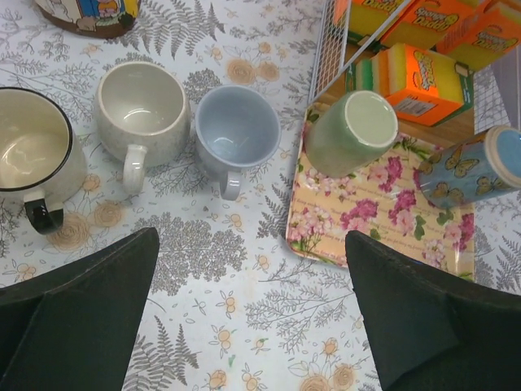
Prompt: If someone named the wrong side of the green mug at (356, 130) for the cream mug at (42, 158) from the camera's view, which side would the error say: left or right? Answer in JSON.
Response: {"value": "right"}

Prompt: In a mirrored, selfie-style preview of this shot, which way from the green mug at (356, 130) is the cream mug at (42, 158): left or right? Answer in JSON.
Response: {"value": "right"}

